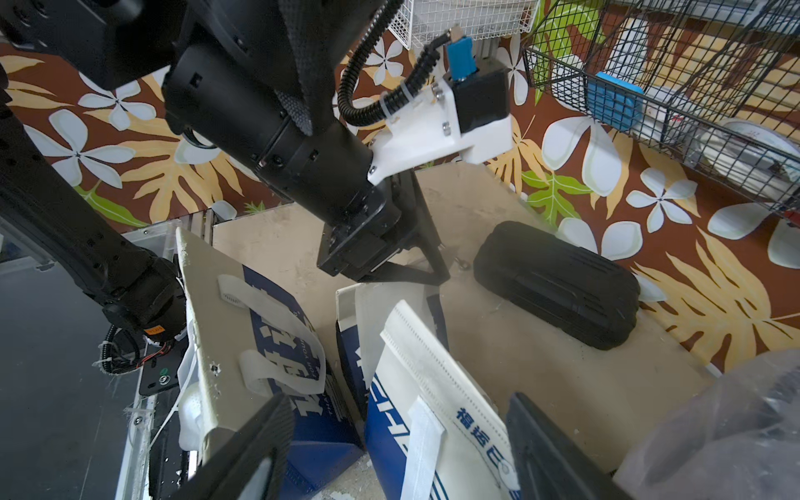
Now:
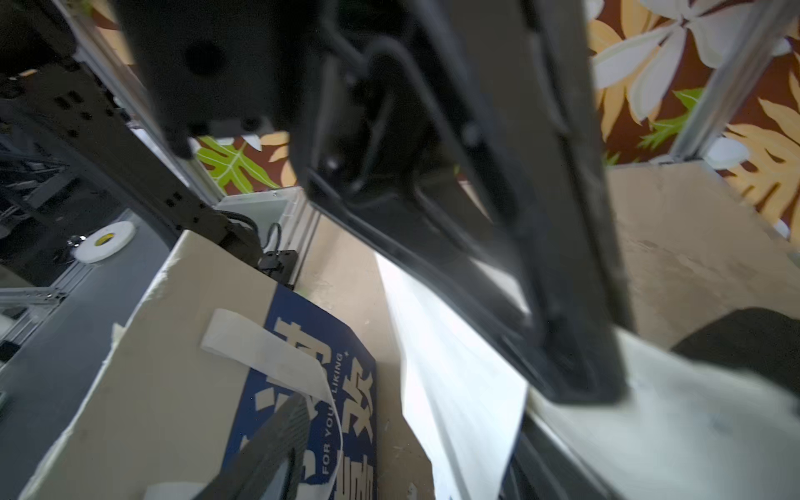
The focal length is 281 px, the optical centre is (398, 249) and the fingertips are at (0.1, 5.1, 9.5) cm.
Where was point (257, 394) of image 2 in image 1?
[260, 328]
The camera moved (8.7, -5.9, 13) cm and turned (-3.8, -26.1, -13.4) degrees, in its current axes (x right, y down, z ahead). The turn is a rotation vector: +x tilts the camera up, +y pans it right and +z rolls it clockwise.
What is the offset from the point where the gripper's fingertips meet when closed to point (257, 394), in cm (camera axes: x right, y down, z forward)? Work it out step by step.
In image 1: (260, 328)
Lens distortion: small
Corrected for the turn = (260, 328) rotated by (3.8, 26.1, 13.4) degrees = (387, 285)
Shift in x = 387 − 257 = 130 px
Pixels from centre = 387 − 398 = -11 px
Depth = (focal length × move right − pixels from centre × move ahead) ÷ shift = (281 × 8.7 − (-11) × 13) ÷ 130 = (2444.7 − (-143)) ÷ 130 = 2587.7 ÷ 130 = 19.9 cm
Right of the camera ≈ -10.1 cm
Down from the camera ≈ 9.6 cm
From the fingertips = (right, down, depth) − fingertips = (-10.1, 9.6, 19.9) − (0.1, 5.1, 9.5) = (-10.2, 4.5, 10.4) cm
Between the fingers? no
